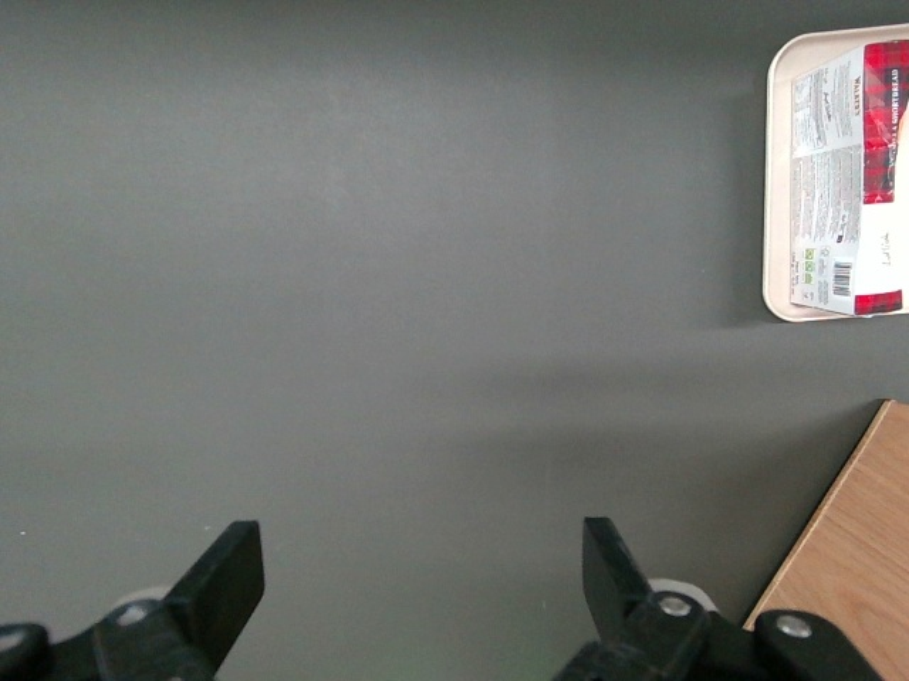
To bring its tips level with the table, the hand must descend 16.2 inches.
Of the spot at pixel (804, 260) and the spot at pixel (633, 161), the spot at pixel (804, 260) is higher.
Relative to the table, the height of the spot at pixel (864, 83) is 3.7 inches.
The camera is 22.0 inches above the table.
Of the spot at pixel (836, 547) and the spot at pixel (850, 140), the spot at pixel (836, 547) is lower.
